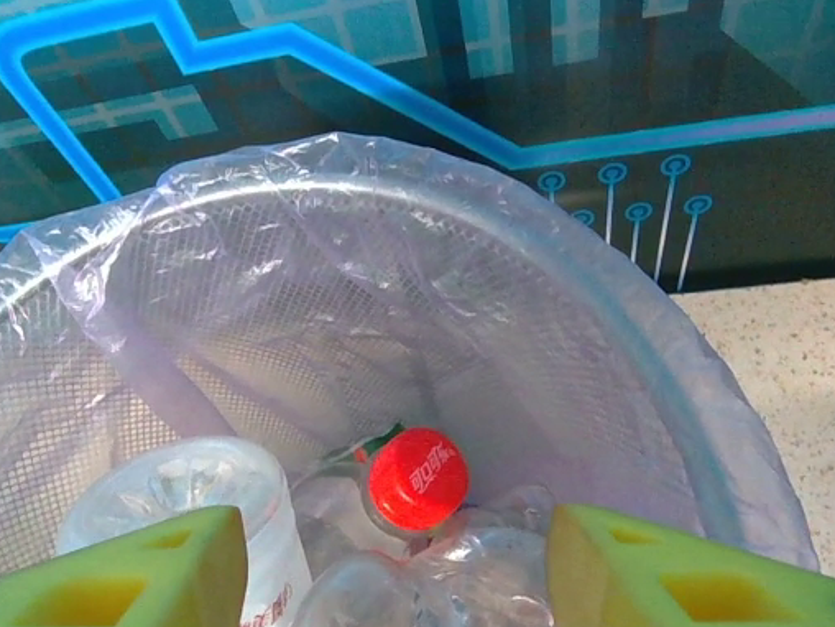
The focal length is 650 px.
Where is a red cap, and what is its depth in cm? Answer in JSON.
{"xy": [418, 474], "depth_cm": 20.4}
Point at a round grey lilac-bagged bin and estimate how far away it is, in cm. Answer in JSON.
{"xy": [301, 297], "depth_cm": 26.7}
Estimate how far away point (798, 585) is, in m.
0.066
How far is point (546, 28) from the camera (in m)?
0.318
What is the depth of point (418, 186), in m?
0.206
